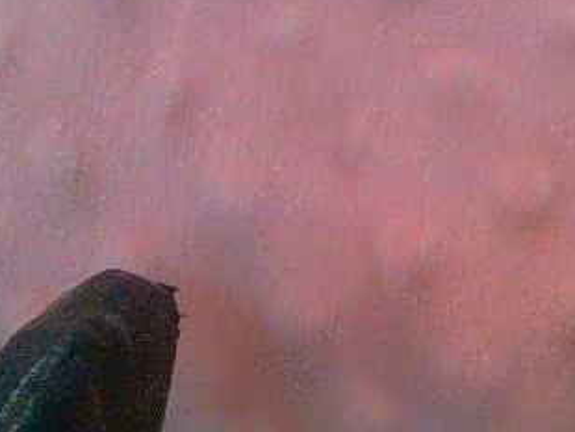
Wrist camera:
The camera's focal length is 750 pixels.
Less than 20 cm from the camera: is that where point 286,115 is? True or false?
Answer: True.
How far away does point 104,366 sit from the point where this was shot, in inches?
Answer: About 3.1 in from the camera.
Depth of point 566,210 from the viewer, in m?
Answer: It's about 0.109 m away.
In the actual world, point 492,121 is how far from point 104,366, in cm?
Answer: Around 6.7 cm.
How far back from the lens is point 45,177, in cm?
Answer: Estimated at 11.8 cm.
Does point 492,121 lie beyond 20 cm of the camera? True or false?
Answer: False.
